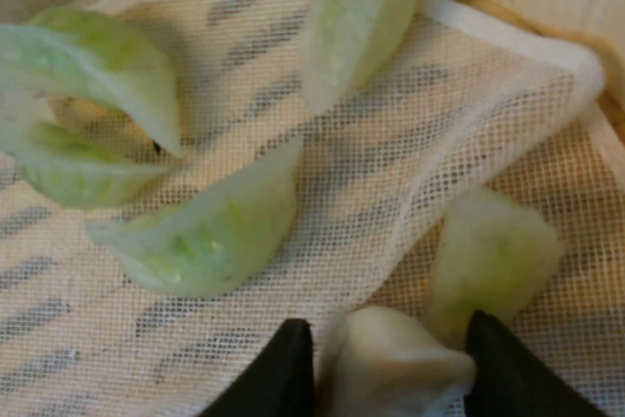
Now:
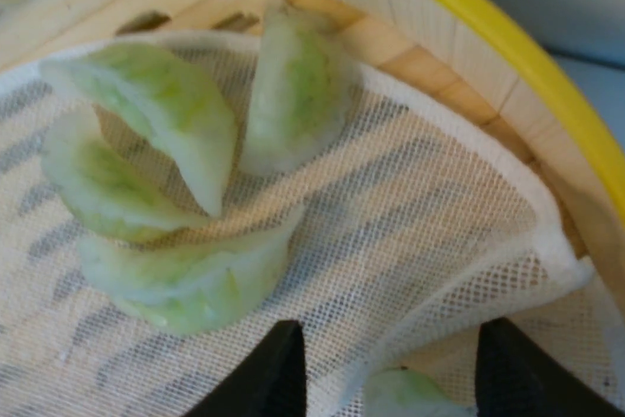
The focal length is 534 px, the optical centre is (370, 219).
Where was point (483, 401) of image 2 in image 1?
on the gripper
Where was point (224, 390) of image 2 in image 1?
on the gripper
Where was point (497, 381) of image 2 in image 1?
on the gripper
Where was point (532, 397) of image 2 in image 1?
on the gripper
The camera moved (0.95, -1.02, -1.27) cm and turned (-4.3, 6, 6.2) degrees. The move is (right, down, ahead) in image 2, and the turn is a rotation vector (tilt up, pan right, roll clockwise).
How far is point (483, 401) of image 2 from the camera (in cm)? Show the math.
In image 1: it moves with the camera, so can't triangulate
Estimated depth ≈ 11.1 cm
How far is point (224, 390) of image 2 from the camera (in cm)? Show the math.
In image 1: it moves with the camera, so can't triangulate
Estimated depth ≈ 8.6 cm
